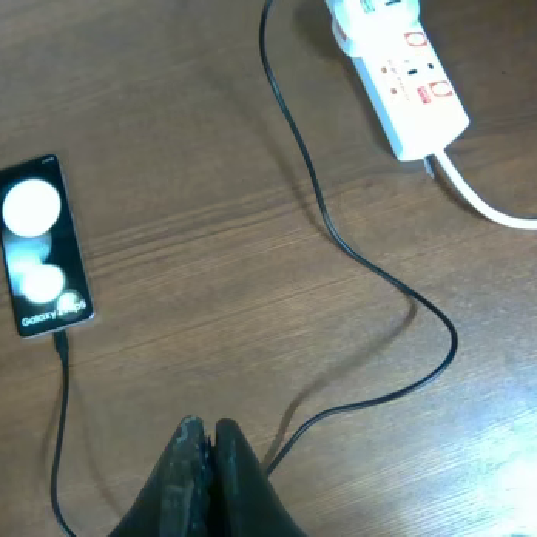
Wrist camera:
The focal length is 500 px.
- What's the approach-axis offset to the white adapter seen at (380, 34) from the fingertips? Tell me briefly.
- Still 405 mm.
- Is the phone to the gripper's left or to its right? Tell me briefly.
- Confirmed: left.
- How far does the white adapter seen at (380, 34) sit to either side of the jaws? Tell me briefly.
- Should be 143 mm right.
